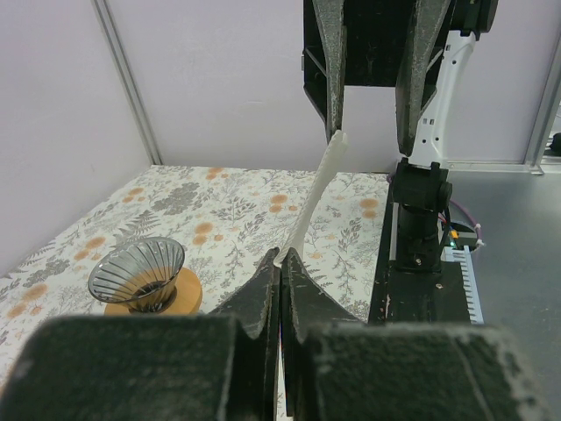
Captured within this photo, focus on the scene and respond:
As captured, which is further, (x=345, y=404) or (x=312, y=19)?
(x=312, y=19)

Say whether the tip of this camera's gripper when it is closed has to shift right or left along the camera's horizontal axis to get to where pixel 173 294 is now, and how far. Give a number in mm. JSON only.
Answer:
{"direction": "left", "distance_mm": 138}

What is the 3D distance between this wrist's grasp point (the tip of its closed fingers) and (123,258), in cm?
34.9

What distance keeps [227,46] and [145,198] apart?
0.431 metres

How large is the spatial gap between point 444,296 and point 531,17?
561 mm

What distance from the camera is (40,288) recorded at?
24.92 inches

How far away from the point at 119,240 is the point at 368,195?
54.9 centimetres

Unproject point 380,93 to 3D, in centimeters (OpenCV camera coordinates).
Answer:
(22.1, -27.5, 79.7)

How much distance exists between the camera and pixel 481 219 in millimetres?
642

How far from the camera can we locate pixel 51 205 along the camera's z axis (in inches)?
30.44

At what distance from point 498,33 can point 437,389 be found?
840 millimetres

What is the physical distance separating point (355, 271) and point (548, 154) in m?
0.601

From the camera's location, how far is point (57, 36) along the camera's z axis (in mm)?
757

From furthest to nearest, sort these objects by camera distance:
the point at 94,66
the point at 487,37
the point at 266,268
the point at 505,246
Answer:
the point at 94,66 → the point at 487,37 → the point at 505,246 → the point at 266,268

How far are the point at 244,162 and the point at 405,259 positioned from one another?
0.580m

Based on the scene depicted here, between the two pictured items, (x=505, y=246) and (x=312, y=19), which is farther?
(x=505, y=246)

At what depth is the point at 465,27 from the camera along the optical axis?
0.464 meters

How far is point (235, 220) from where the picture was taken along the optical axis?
0.743m

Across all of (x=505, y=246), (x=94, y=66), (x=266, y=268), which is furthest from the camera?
(x=94, y=66)

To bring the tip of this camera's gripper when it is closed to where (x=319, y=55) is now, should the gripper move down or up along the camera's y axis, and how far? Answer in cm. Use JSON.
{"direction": "up", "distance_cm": 10.9}

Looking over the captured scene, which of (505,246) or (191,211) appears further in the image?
(191,211)

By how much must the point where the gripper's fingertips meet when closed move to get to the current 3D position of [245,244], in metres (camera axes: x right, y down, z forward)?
(-0.076, 0.044, 0.521)

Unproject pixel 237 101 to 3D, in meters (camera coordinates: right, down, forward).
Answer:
(-0.129, -0.291, 0.907)

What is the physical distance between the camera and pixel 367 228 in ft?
2.179

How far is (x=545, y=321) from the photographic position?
0.452m

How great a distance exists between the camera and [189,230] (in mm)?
732

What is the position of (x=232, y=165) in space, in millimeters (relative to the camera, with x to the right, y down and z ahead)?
(-157, -137, 1018)
